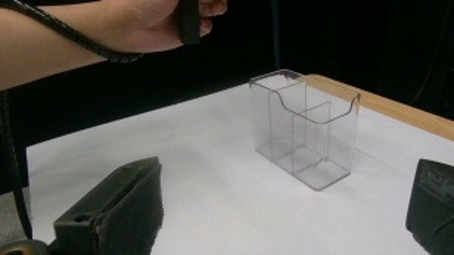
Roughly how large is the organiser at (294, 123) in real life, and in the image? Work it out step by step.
Real size ≈ 12.7 cm
Edge pixels: (296, 177), (305, 76)
Size in the image = √((305 - 296)² + (177 - 76)²) = 101 px
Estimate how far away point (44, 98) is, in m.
1.181
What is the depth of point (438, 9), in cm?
119.4
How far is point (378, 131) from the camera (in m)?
0.467
